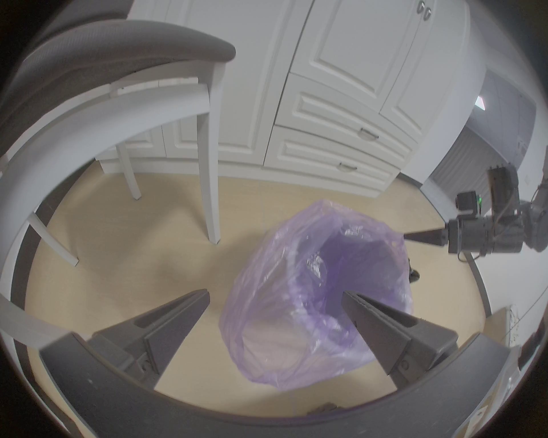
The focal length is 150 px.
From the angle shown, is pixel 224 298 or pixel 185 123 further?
pixel 185 123

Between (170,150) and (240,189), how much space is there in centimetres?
32.3

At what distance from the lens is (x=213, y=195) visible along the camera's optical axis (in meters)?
0.28

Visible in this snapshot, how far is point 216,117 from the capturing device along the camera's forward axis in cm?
17.9

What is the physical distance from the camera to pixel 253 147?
529mm

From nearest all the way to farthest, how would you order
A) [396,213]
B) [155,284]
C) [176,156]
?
[155,284]
[176,156]
[396,213]

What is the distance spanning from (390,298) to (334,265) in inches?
5.05

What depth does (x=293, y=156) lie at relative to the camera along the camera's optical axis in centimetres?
58.3

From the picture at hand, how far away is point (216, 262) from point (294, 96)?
56.6 centimetres

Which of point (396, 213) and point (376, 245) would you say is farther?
point (396, 213)

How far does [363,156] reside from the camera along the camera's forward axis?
603 millimetres

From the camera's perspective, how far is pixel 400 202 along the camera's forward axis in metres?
1.01

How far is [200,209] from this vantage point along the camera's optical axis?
48.4cm

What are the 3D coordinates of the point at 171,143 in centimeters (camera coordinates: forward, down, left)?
(44.9, -28.7, 38.2)

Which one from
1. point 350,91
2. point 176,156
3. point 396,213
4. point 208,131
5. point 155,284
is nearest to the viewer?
point 208,131

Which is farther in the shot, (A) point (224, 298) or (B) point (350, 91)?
(B) point (350, 91)

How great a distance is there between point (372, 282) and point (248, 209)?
0.44 m

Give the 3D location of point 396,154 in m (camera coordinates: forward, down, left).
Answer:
(0.595, -0.343, -0.646)

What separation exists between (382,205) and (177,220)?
1142 millimetres

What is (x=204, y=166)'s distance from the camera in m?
0.23

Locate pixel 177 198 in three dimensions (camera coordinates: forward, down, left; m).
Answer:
(0.485, -0.080, 0.357)

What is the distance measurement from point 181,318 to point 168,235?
425mm

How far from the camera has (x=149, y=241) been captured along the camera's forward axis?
0.36m
